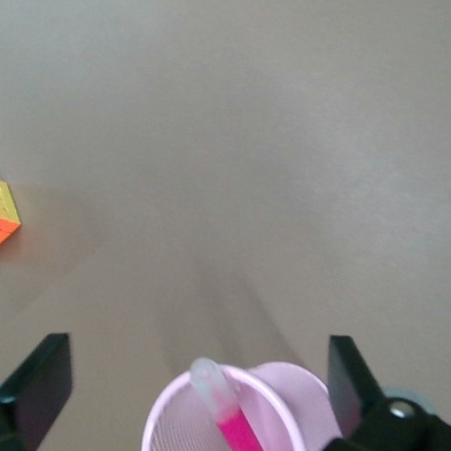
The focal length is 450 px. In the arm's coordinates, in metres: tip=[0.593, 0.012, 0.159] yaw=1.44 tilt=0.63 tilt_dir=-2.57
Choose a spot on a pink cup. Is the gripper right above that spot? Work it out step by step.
Pink cup: pixel (170, 437)
Going straight down, the gripper lands at: (313, 364)
Error right in the picture ≈ -0.066 m
Error up in the picture ≈ -0.037 m
Picture right, in the arm's axes = (cos(yaw), sin(yaw)) = (cos(1.44), sin(1.44)) = (0.130, 0.991)
Picture up, in the arm's axes = (-sin(yaw), cos(yaw)) = (-0.991, 0.130)
Move = error right × picture right + error up × picture up = -0.066 × (0.130, 0.991) + (-0.037) × (-0.991, 0.130) = (0.028, -0.070) m
Goal = tip + move = (0.593, 0.012) + (0.028, -0.070) = (0.621, -0.058) m
Distance to move = √(0.028² + (-0.070)²) = 0.075 m
Lined up (within 0.02 m)? 0.075 ≥ 0.02, so no
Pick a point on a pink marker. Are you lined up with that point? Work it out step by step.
Pink marker: pixel (208, 380)
Going straight down, the gripper lands at: (313, 364)
Error right in the picture ≈ -0.025 m
Error up in the picture ≈ -0.006 m
Picture right, in the arm's axes = (cos(yaw), sin(yaw)) = (cos(1.44), sin(1.44)) = (0.130, 0.991)
Picture up, in the arm's axes = (-sin(yaw), cos(yaw)) = (-0.991, 0.130)
Move = error right × picture right + error up × picture up = -0.025 × (0.130, 0.991) + (-0.006) × (-0.991, 0.130) = (0.003, -0.026) m
Goal = tip + move = (0.593, 0.012) + (0.003, -0.026) = (0.596, -0.014) m
Distance to move = √(0.003² + (-0.026)²) = 0.026 m
Lined up (within 0.02 m)? 0.026 ≥ 0.02, so no
